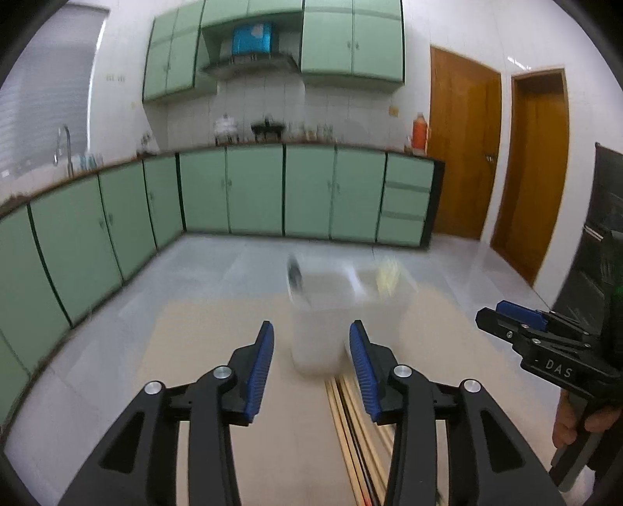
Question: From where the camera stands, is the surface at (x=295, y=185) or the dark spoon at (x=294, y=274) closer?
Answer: dark spoon at (x=294, y=274)

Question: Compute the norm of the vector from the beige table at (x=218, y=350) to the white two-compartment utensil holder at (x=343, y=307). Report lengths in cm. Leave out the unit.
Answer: 19.7

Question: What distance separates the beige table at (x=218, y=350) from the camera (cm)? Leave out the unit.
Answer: 31.0

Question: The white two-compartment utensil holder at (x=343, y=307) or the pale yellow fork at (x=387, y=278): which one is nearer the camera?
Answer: white two-compartment utensil holder

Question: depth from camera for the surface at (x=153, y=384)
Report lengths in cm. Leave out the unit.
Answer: 6.4

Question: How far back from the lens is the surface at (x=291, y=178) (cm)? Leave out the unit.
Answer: 165.3

